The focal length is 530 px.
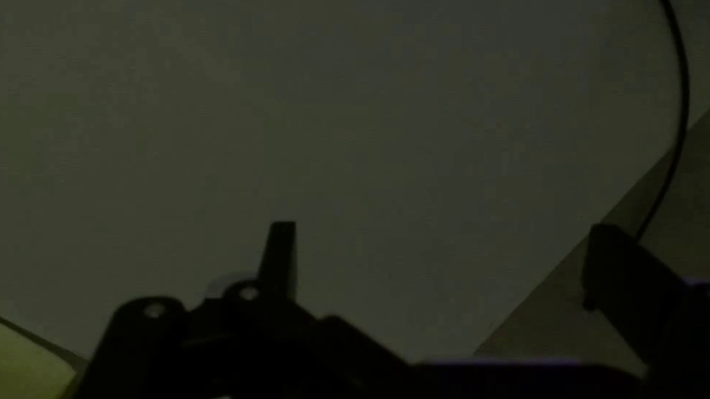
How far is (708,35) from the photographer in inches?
13.58

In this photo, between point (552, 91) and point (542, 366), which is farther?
point (552, 91)

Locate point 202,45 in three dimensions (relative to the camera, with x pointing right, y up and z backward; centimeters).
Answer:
(-9.6, 9.7, -33.0)

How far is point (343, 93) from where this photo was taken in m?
0.35

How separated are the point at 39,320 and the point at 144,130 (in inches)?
6.84

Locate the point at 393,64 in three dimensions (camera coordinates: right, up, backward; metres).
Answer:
(0.024, 0.087, -0.341)

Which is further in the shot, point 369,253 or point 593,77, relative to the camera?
point 369,253

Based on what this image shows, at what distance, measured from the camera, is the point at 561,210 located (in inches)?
15.23

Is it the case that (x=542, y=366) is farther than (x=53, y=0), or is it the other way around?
(x=53, y=0)

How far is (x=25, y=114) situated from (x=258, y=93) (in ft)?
0.49

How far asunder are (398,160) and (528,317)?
0.562 feet

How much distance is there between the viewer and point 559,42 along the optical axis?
341 mm

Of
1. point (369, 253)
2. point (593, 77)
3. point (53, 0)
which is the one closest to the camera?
point (53, 0)

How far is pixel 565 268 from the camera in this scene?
411 millimetres

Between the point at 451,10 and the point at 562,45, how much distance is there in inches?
3.02

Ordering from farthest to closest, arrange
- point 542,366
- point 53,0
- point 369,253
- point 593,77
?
point 369,253
point 593,77
point 53,0
point 542,366

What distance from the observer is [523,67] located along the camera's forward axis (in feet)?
1.14

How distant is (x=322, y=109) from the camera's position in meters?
0.35

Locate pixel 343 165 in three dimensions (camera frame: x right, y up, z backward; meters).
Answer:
(-0.008, 0.023, -0.365)

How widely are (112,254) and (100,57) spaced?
5.51 inches

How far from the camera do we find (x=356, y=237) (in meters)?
0.39

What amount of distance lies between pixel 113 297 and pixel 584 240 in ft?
1.16

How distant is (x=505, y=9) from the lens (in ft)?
1.09
